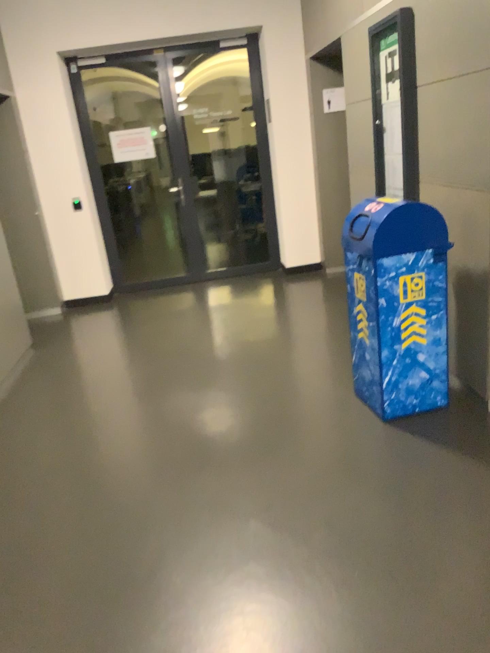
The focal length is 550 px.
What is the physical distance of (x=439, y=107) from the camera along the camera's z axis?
266 centimetres

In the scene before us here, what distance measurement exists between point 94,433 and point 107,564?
3.55ft

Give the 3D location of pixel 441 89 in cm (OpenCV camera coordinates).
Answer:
(95, -110, 262)

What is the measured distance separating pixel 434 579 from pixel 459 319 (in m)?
1.31

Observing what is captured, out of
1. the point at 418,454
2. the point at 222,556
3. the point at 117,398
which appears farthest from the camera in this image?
the point at 117,398

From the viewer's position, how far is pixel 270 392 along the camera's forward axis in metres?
3.31

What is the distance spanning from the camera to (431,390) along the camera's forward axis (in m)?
2.72

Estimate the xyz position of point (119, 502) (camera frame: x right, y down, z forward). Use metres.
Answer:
(-0.55, 0.81, 2.41)

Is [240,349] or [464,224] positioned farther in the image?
[240,349]

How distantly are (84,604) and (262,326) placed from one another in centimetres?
285

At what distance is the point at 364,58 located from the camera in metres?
3.55

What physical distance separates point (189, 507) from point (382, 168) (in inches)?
96.1

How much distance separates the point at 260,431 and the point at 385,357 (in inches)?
29.8

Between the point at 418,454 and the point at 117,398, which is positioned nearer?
the point at 418,454

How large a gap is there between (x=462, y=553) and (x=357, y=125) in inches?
114

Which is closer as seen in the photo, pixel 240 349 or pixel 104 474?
pixel 104 474

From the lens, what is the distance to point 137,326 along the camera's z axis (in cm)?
493

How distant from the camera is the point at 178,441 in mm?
2863

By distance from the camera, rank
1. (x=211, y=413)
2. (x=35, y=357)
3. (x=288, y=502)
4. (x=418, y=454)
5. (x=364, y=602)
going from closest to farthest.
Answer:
1. (x=364, y=602)
2. (x=288, y=502)
3. (x=418, y=454)
4. (x=211, y=413)
5. (x=35, y=357)

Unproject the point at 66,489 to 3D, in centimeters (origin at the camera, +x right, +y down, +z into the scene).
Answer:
(-83, 80, 255)

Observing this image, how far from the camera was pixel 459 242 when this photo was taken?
8.81 ft

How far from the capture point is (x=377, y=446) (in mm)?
2625

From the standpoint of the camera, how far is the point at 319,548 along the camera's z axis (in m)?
2.01
